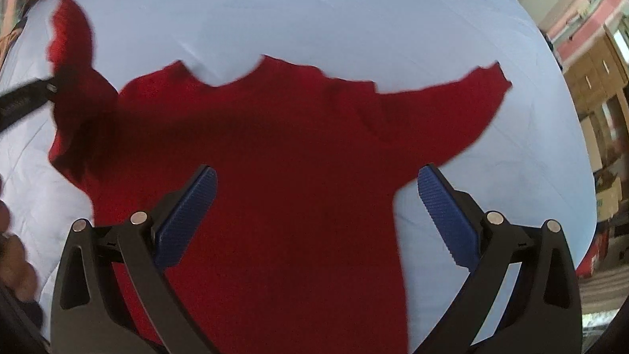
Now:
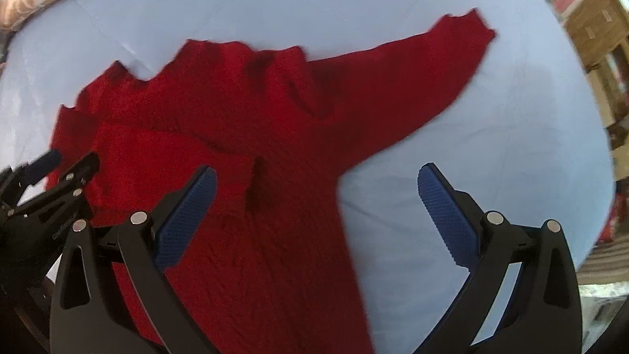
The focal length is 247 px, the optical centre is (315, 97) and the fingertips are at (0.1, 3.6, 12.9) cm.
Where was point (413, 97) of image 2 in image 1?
[450, 132]
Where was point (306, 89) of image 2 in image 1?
[374, 117]
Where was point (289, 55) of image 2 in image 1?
[362, 87]
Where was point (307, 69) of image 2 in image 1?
[376, 101]
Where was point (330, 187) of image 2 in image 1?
[388, 201]
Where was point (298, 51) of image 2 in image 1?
[371, 85]
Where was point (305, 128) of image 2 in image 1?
[373, 151]
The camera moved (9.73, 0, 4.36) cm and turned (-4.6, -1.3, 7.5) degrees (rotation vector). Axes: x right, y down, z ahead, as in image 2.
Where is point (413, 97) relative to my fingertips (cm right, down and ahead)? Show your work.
Match in image 1: (450, 132)
Lens distortion: too large to triangulate
Estimated depth: about 28.9 cm
Right of the camera: about 12.1 cm
Down from the camera: about 0.0 cm
Offset = (right, down, depth) - fingertips = (12.1, 0.0, 28.9) - (0.1, 3.6, 12.9) = (12.0, -3.6, 16.0) cm
Between the fingers? no
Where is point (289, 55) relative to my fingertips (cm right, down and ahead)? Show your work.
Match in image 1: (362, 87)
Lens distortion: small
Corrected for the turn = (362, 87) rotated by (4.6, 1.3, -7.5) degrees = (365, 60)
Shift in x = 365 - 289 = 76 px
Pixels from centre = 365 - 315 = 50 px
Depth = (focal length * move right - pixels from centre * move ahead) / shift = (247 * 9.73 - 50 * 4.36) / 76 = (2403.31 - 218) / 76 = 2185.31 / 76 = 28.8 cm
Right of the camera = (x - centre x) * depth / focal length = (289 - 315) * 28.8 / 247 = -3.0 cm
Down from the camera = (y - centre y) * depth / focal length = (55 - 97) * 28.8 / 247 = -4.9 cm
Offset = (right, down, depth) - fingertips = (-3.0, -4.9, 28.8) - (0.1, 3.6, 12.9) = (-3.1, -8.5, 15.9) cm
Between the fingers? no
